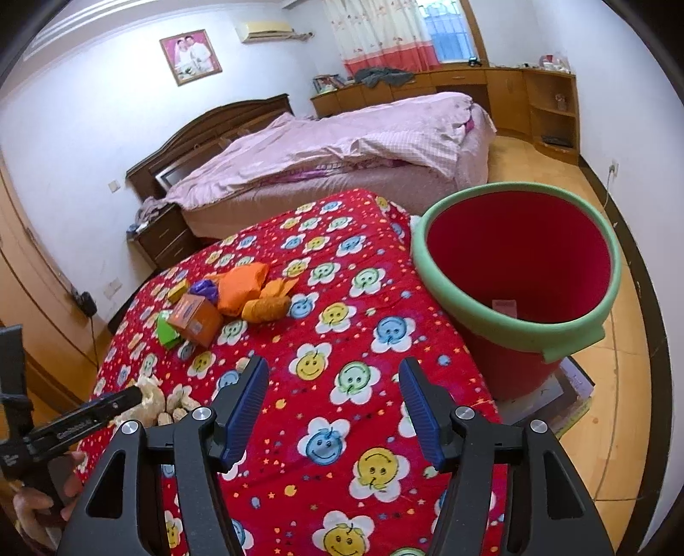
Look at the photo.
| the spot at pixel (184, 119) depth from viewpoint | 175.2 centimeters. |
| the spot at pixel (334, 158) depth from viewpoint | 89.0 centimeters. |
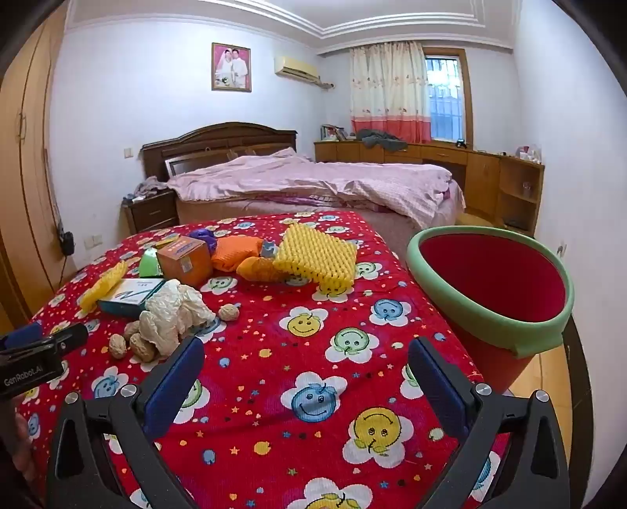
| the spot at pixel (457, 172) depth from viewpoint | 242.9 centimeters. |
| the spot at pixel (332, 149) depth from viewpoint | 337.6 centimeters. |
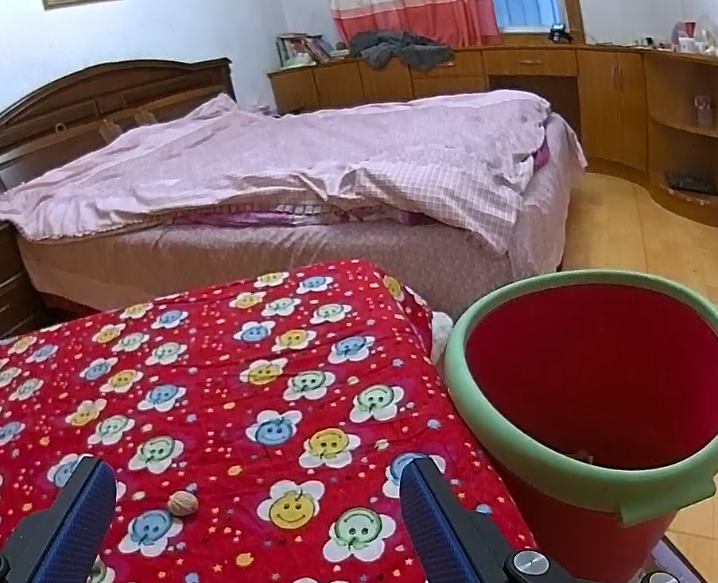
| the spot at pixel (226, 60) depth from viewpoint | 308.5 centimeters. |
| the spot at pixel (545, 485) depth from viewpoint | 26.2 centimeters. |
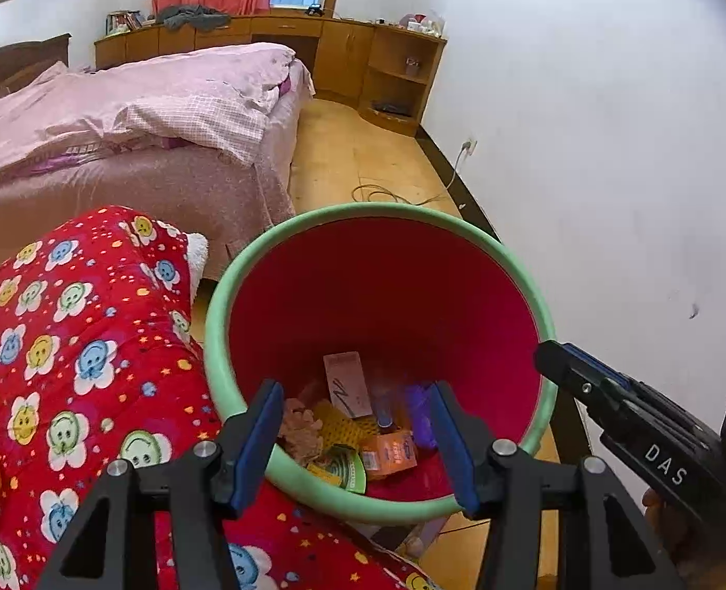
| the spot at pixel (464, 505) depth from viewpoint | 6.7 centimeters. |
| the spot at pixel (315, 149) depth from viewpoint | 168.3 centimeters. |
